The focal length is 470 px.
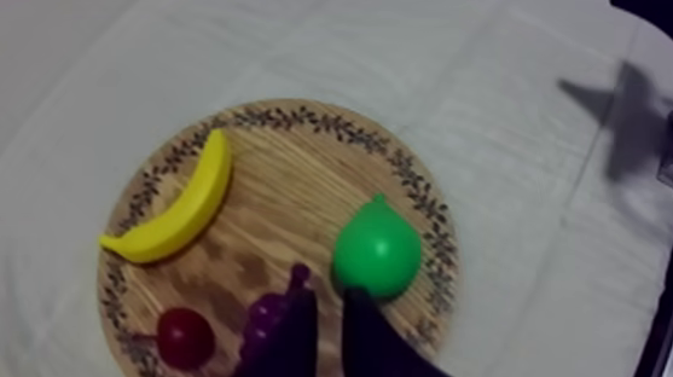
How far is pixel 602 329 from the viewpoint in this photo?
35.8cm

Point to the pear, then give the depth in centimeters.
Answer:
(377, 249), 34.2 centimeters

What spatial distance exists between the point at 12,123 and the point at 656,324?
76.8cm

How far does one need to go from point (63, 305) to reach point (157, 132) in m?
0.21

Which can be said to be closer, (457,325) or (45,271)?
(457,325)

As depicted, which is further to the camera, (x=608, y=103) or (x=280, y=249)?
(x=608, y=103)

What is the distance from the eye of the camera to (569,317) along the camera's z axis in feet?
1.20

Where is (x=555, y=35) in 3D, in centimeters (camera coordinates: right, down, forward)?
(27.0, -18.9, 50.9)

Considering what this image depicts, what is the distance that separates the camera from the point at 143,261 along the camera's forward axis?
38.9 centimetres

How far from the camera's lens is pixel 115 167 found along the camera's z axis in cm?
46.3

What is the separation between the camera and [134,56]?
1.736 feet

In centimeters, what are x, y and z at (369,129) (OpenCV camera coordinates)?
(3.1, -5.7, 45.0)

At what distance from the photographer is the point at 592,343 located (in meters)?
0.35

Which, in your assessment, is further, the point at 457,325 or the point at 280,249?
the point at 280,249

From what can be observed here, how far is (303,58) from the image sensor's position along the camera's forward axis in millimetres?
510

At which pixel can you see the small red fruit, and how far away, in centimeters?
(184,336), 34.0 centimeters

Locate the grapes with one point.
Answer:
[267, 323]

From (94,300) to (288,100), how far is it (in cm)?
27.9

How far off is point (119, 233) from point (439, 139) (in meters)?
0.33

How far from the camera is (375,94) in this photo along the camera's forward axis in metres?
0.48
